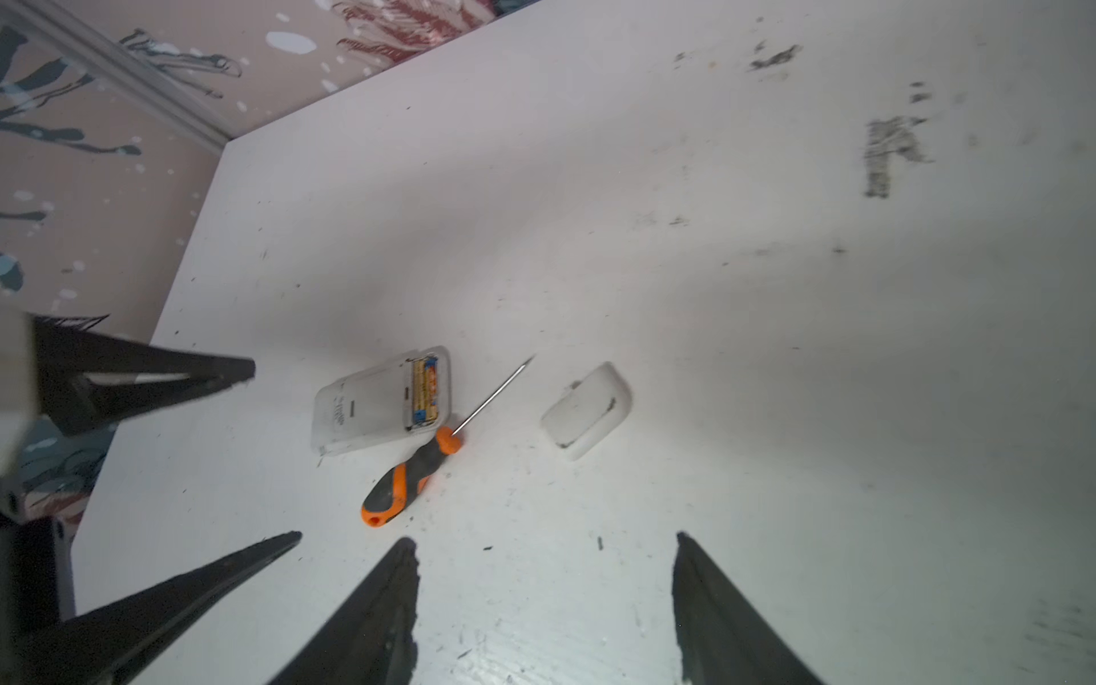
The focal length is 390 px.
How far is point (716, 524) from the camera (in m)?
0.189
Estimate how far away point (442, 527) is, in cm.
25.5
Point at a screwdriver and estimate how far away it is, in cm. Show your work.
Pixel: (390, 495)
Edges: (365, 521), (527, 359)
Apparent size = sqrt((527 - 365)^2 + (521 - 359)^2) = 229 px
True size ≈ 14.8 cm
Distance from the camera = focal length * true size / apparent size = 390 * 14.8 / 229 = 25.2 cm
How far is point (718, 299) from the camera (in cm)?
21.8
